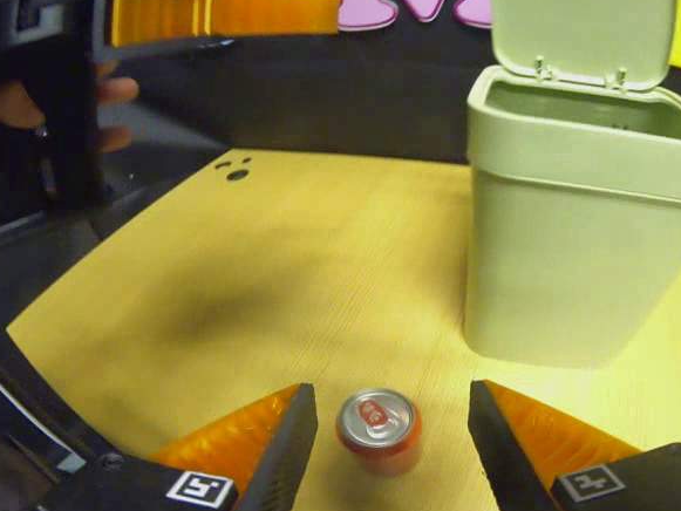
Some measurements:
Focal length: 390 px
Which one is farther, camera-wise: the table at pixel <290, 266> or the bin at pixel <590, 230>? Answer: The table.
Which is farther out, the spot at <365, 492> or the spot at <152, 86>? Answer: The spot at <152, 86>.
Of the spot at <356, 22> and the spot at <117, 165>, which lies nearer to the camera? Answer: The spot at <356, 22>.
